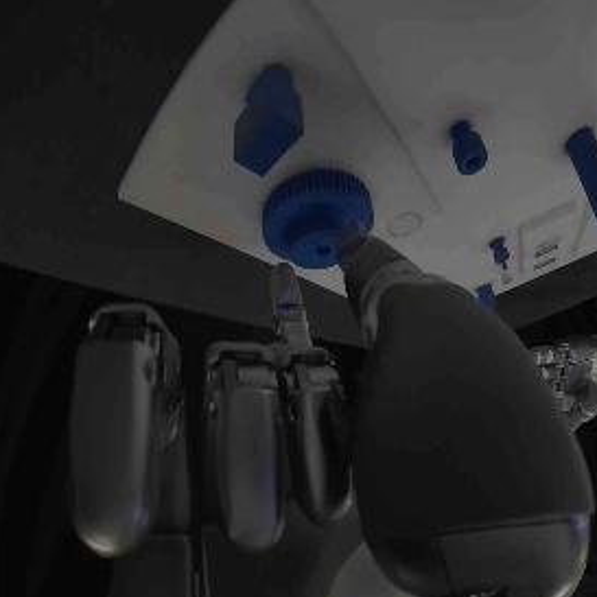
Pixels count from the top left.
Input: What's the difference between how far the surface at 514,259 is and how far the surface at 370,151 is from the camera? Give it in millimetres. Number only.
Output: 114
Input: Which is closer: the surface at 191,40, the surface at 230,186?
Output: surface at 191,40
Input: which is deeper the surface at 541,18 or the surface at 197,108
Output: surface at 197,108
